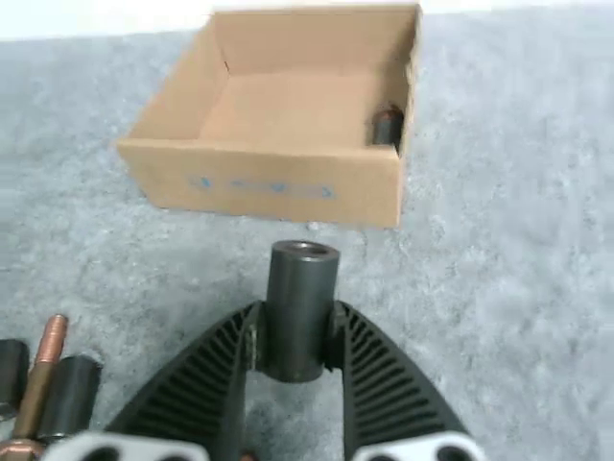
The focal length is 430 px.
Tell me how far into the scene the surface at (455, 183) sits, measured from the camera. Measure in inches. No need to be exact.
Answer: 10in
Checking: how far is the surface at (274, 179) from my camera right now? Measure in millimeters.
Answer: 224mm
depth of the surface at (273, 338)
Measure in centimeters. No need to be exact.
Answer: 12cm
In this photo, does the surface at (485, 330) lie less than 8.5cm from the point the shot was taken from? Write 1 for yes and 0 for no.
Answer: 0
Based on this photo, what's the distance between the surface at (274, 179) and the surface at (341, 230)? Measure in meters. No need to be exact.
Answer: 0.05m
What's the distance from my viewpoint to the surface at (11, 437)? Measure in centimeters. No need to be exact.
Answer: 18cm
